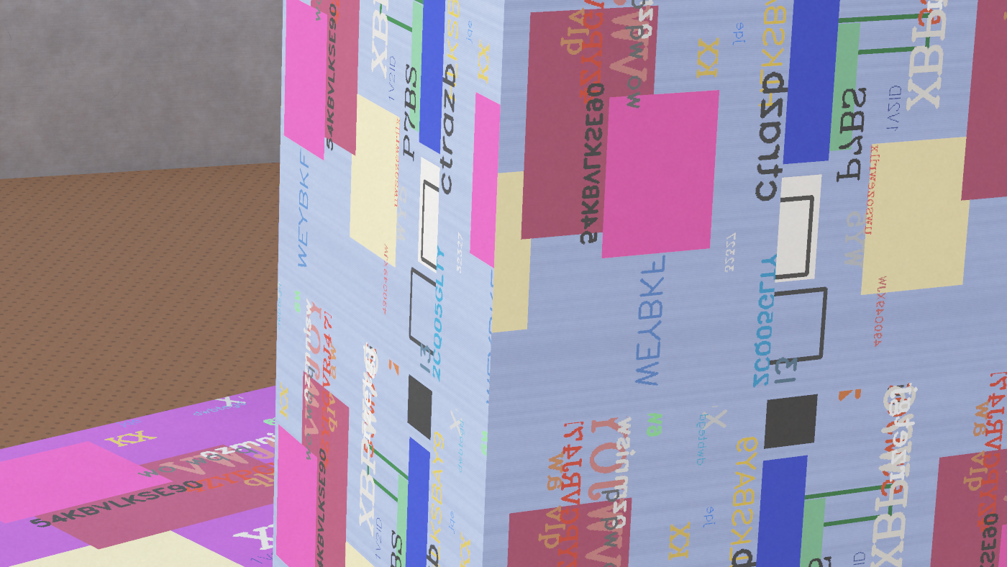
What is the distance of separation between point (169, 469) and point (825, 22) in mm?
296

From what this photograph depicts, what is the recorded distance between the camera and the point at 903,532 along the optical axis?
33.0cm

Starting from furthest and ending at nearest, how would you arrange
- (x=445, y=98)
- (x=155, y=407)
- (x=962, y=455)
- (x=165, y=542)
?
(x=155, y=407) → (x=165, y=542) → (x=962, y=455) → (x=445, y=98)

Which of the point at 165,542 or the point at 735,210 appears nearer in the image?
the point at 735,210

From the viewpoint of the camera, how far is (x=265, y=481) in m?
0.577

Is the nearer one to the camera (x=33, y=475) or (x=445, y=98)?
(x=445, y=98)

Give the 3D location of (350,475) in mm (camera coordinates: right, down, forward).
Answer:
(-17, 22, 339)

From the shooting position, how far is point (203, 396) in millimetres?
2717

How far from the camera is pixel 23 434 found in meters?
2.598

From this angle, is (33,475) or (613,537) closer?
(613,537)

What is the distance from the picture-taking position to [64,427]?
8.596 ft

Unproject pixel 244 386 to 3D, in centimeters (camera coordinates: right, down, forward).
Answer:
(-23.6, 9.4, 274.6)

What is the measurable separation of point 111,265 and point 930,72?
2.828 meters

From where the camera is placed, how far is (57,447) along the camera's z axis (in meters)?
0.590

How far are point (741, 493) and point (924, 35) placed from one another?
0.052 m

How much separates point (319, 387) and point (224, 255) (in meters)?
2.827

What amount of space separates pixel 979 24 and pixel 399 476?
7.8 centimetres

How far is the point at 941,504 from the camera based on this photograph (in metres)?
0.332

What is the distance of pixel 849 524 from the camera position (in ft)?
1.072

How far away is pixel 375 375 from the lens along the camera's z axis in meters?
0.330

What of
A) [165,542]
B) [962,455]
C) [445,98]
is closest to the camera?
[445,98]

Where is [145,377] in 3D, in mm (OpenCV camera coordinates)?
(-327, 86, 2761)

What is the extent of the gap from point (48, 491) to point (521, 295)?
281 mm
